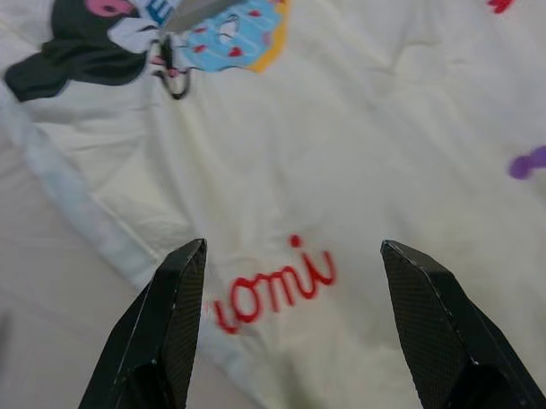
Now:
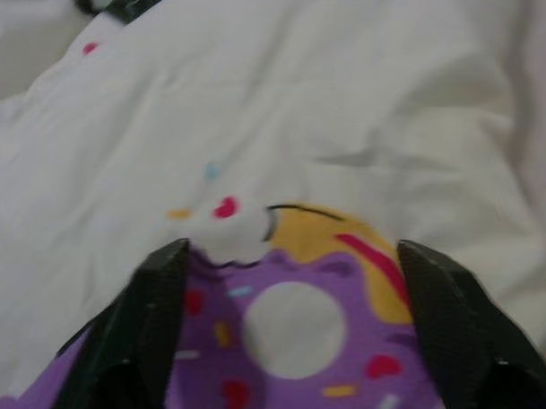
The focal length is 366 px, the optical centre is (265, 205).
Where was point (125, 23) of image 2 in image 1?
out of view
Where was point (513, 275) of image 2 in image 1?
out of view
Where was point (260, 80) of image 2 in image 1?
out of view
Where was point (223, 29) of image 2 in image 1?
out of view
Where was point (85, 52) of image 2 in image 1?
out of view
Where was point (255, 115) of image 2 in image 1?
out of view
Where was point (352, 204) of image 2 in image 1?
out of view
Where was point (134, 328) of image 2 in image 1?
on the gripper
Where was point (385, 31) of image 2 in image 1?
out of view
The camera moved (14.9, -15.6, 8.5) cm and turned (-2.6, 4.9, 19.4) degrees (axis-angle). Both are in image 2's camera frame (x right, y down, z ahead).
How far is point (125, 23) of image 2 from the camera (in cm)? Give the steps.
In image 1: out of view, so can't triangulate
Depth by eye ≈ 23.2 cm
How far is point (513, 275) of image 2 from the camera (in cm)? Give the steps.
In image 1: out of view, so can't triangulate
Depth by eye ≈ 11.5 cm
